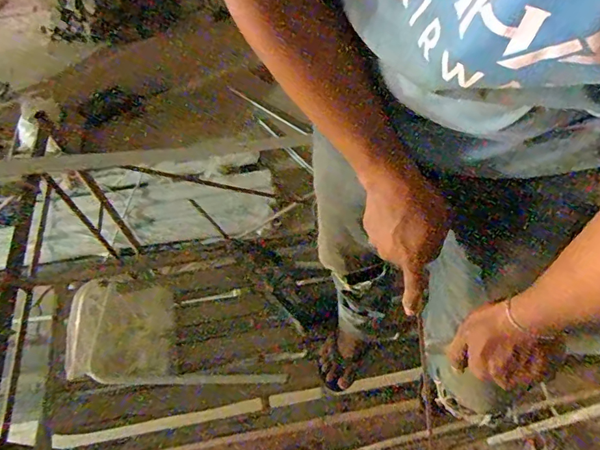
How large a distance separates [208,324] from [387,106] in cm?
89.1

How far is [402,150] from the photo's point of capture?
0.394m

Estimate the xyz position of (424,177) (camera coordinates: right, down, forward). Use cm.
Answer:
(11.6, -4.4, 40.3)

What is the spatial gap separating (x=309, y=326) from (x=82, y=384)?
55.6cm

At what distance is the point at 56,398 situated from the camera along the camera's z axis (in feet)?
3.317

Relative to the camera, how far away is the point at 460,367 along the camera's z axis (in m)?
0.471

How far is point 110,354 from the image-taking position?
1052mm

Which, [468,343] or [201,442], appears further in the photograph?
[201,442]

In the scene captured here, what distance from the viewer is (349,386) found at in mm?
1054

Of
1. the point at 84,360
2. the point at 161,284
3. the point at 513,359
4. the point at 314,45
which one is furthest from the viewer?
the point at 161,284

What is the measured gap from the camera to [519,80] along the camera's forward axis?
23.5cm

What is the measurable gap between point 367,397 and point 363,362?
0.263 feet

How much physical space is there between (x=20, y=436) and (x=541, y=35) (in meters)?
1.361

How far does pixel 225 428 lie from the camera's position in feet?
3.374

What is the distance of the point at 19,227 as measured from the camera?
1.325 meters

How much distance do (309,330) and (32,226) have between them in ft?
3.167

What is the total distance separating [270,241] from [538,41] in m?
1.033

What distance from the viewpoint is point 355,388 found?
1054 millimetres

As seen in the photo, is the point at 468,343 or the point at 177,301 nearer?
the point at 468,343

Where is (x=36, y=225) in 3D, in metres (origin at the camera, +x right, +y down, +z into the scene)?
(-0.860, 0.001, 1.413)

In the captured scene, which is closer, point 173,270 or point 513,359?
point 513,359

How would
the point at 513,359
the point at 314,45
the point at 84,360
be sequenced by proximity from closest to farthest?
1. the point at 314,45
2. the point at 513,359
3. the point at 84,360

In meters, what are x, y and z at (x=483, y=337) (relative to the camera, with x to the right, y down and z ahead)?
(0.187, 0.115, 0.441)
